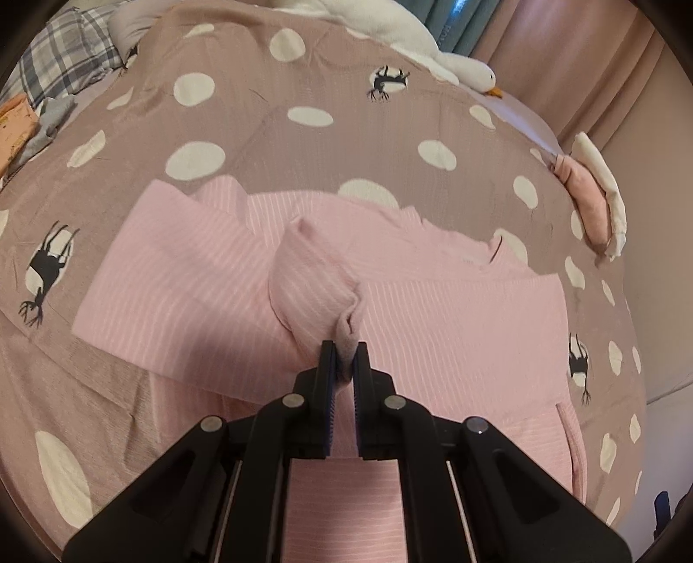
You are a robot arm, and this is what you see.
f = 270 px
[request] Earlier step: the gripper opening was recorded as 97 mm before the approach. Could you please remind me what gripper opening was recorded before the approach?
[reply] 97 mm
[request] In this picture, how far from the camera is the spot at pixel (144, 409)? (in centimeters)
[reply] 11.2 cm
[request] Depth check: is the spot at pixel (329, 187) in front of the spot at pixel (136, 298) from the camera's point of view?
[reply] no
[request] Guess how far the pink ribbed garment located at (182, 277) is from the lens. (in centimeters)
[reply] 13.2 cm
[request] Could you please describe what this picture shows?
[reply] A black two-fingered gripper is pinching a pink striped garment that lies partly folded on a brown bedspread with pale spots and dark deer-like figures.
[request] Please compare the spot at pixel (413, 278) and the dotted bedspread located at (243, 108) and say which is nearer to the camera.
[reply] the spot at pixel (413, 278)
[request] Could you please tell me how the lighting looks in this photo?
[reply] Soft and somewhat dim
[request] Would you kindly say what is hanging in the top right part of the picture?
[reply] Curtains
